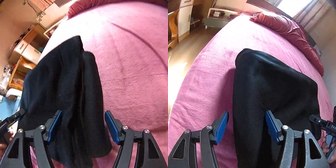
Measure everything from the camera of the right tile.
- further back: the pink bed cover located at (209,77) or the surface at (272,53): The surface at (272,53)
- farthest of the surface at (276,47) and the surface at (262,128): The surface at (276,47)
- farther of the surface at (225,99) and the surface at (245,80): The surface at (225,99)
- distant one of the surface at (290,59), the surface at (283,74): The surface at (290,59)
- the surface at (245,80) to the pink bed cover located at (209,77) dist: 10.7 centimetres
